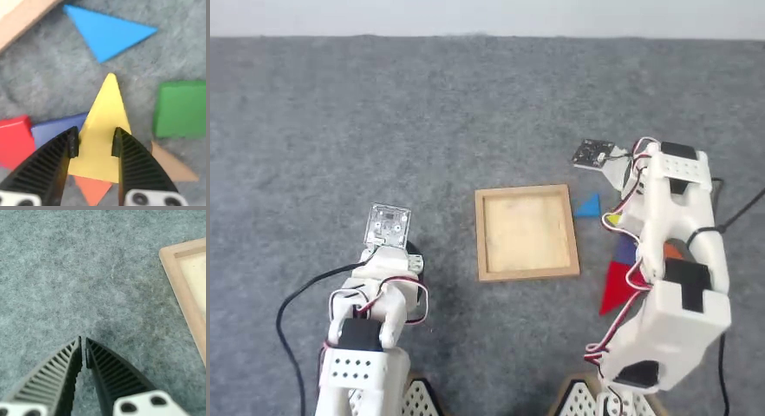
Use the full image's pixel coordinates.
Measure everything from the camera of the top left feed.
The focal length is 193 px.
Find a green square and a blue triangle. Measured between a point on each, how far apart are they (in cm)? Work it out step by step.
Green square: pixel (187, 109), depth: about 12.3 cm
Blue triangle: pixel (108, 32), depth: about 10.6 cm
Difference across the image: about 6.7 cm
Depth difference = 12.3 - 10.6 = 1.7 cm
Straight-line distance = sqrt(difference across the image^2 + depth difference^2) = sqrt(6.7^2 + 1.7^2) = 6.9 cm
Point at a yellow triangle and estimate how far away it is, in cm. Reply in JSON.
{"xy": [104, 107], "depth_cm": 12.3}
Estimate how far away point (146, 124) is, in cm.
13.9
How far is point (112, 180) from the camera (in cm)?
14.7
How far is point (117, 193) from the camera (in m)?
0.173
